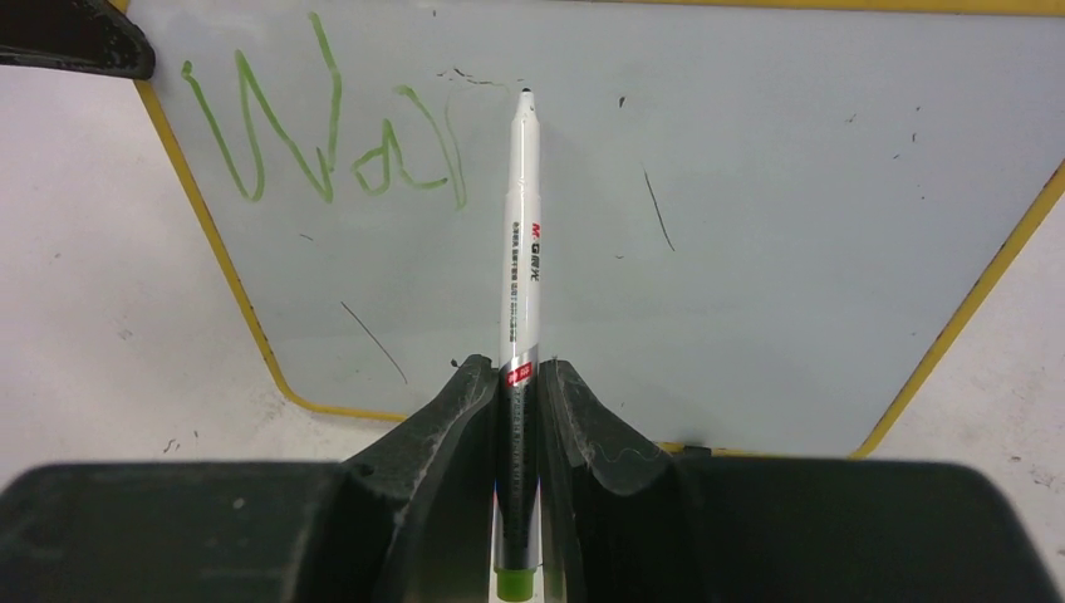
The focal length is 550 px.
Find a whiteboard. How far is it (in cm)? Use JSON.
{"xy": [833, 143], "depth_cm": 17.3}
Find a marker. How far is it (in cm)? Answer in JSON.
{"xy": [519, 319], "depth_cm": 13.6}
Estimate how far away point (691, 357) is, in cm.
24.0
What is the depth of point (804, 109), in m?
0.167
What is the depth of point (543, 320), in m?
0.237
